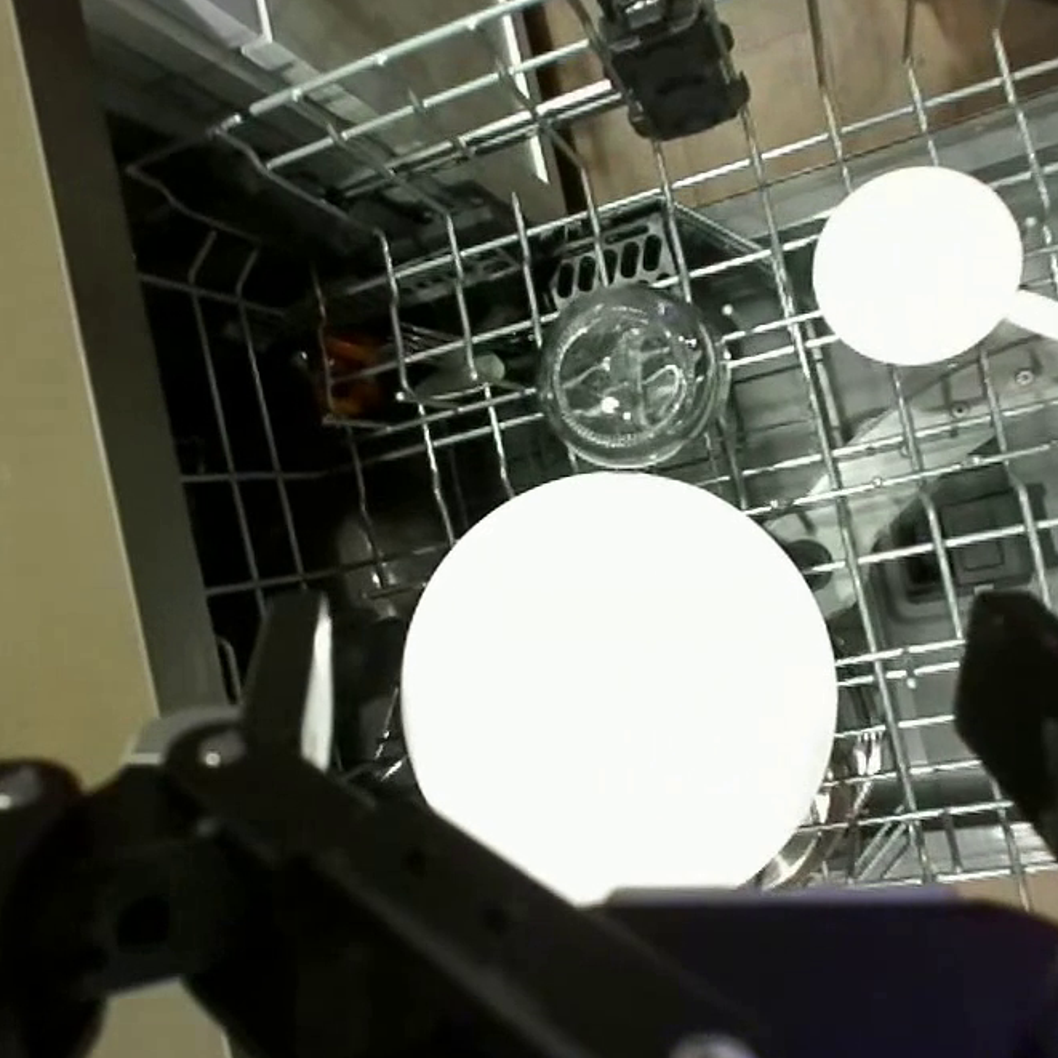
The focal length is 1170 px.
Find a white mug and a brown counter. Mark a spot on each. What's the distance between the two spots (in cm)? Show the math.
White mug: pixel (919, 266), depth ≈ 49.5 cm
Brown counter: pixel (44, 477), depth ≈ 38.4 cm
Difference across the image ≈ 34.5 cm
Depth difference = 49.5 - 38.4 = 11.1 cm
Distance = √(difference across the image² + depth difference²) = √(34.5² + 11.1²) = 36.2 cm
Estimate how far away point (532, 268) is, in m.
0.673
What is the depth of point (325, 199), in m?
0.623
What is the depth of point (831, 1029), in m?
0.083
